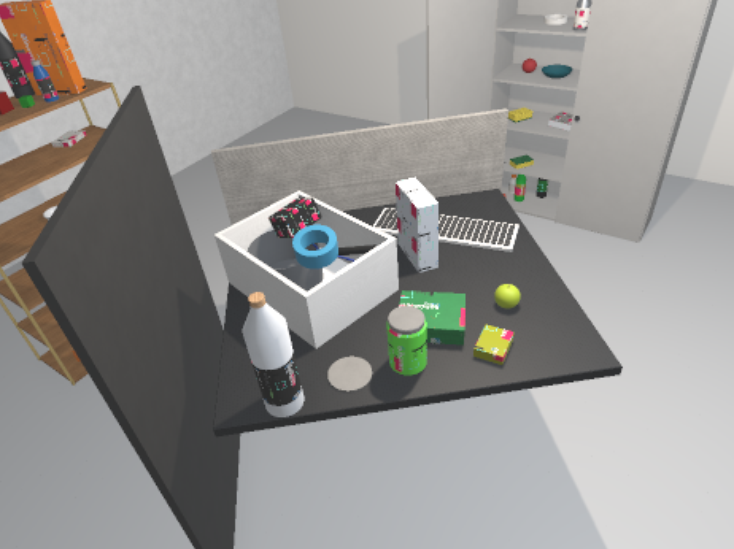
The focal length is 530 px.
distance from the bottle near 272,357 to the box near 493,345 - 0.52 m.
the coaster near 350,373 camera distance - 1.23 m.
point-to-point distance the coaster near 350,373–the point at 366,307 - 0.22 m.
